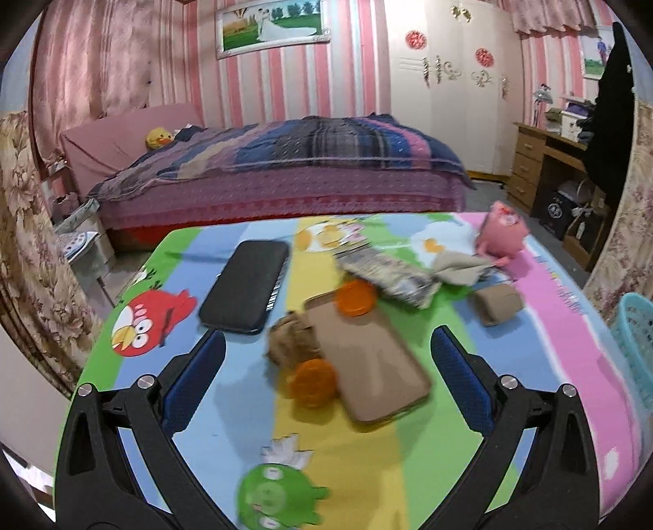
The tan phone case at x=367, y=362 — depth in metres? 0.210
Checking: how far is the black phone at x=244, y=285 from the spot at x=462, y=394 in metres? 0.257
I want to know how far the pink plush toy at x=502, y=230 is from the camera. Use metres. 0.291
